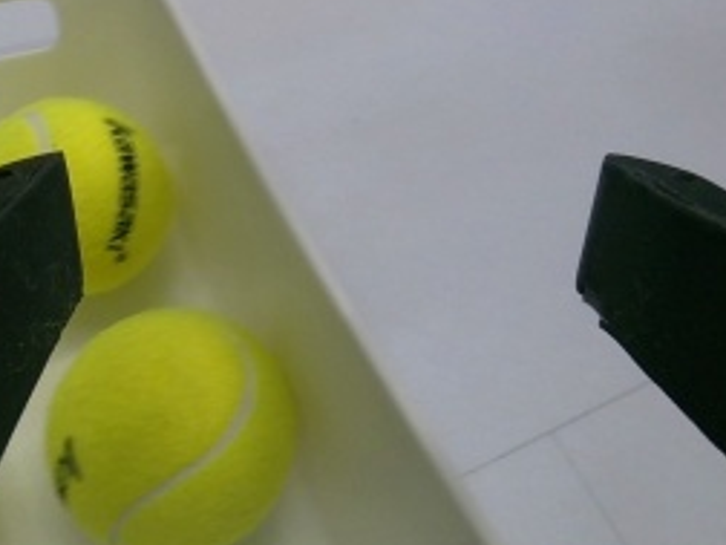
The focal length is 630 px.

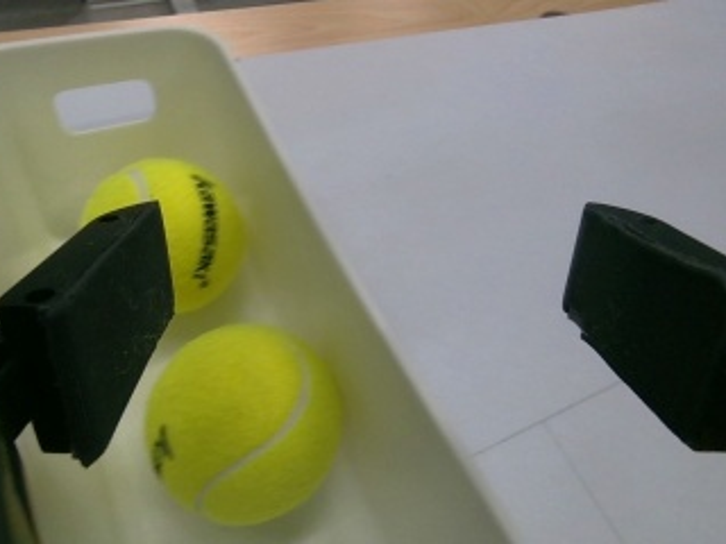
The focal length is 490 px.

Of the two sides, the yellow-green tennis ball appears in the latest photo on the left.
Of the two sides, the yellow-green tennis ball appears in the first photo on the left.
